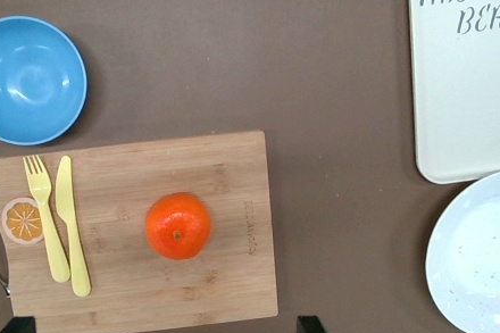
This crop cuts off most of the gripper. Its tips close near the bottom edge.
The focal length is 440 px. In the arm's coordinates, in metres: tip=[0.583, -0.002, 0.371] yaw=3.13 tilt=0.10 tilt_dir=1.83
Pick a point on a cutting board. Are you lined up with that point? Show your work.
Cutting board: pixel (144, 291)
Where the gripper would land: (178, 157)
Gap right in the image ≈ -0.047 m
Gap up in the image ≈ -0.167 m
Image right, in the arm's axes = (cos(yaw), sin(yaw)) = (cos(3.13), sin(3.13)) = (-1.000, 0.012)
Image up, in the arm's axes = (-sin(yaw), cos(yaw)) = (-0.012, -1.000)
Move = gap right × image right + gap up × image up = -0.047 × (-1.000, 0.012) + (-0.167) × (-0.012, -1.000) = (0.049, 0.166) m
New position = tip + move = (0.583, -0.002) + (0.049, 0.166) = (0.632, 0.164) m
Length of the move = √(0.049² + 0.166²) = 0.173 m
Lined up (within 0.02 m)? 0.173 ≥ 0.02, so no
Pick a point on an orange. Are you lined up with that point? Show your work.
Orange: pixel (177, 223)
Where the gripper would land: (178, 157)
Gap right in the image ≈ -0.002 m
Gap up in the image ≈ -0.062 m
Image right, in the arm's axes = (cos(yaw), sin(yaw)) = (cos(3.13), sin(3.13)) = (-1.000, 0.012)
Image up, in the arm's axes = (-sin(yaw), cos(yaw)) = (-0.012, -1.000)
Move = gap right × image right + gap up × image up = -0.002 × (-1.000, 0.012) + (-0.062) × (-0.012, -1.000) = (0.003, 0.062) m
New position = tip + move = (0.583, -0.002) + (0.003, 0.062) = (0.586, 0.060) m
Length of the move = √(0.003² + 0.062²) = 0.062 m
Lined up (within 0.02 m)? 0.062 ≥ 0.02, so no
